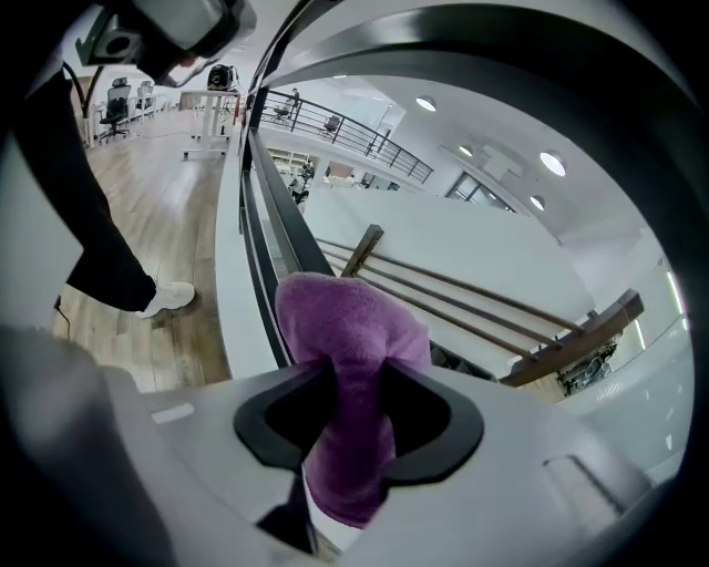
Report the depth value at the spot at <305, 133>. Use millimeters.
=> 3775
Quick one: depth of the spot at <398, 233> in millimeters?
=> 1771
What's the range from the camera to the purple cloth located at <349, 333> in millimeters?
=> 88
distance from camera to the spot at <462, 144> in millimeters?
=> 4884
how far away is the spot at <213, 286> from the camera in this shot
Use millimeters.
=> 614
